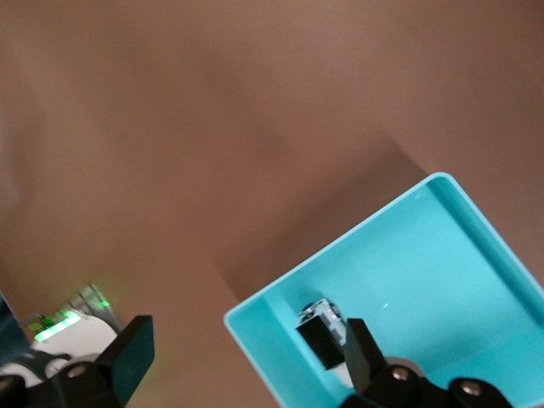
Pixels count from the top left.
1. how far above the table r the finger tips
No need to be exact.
12 in
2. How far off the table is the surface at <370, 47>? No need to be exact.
0 in
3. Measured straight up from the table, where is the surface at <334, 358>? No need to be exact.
2 in
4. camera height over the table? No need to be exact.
18 in
